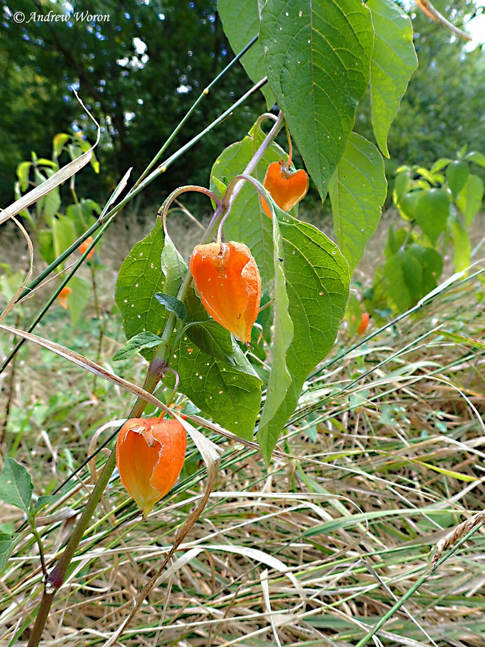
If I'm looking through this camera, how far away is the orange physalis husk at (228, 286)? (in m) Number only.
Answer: 0.309
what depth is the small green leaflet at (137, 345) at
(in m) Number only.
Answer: 0.320
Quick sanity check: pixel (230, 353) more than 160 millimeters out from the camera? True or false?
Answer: True.
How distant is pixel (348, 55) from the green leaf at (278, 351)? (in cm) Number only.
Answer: 16.4
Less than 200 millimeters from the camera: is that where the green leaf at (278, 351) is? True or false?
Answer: False.
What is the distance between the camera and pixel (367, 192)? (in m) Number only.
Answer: 0.408
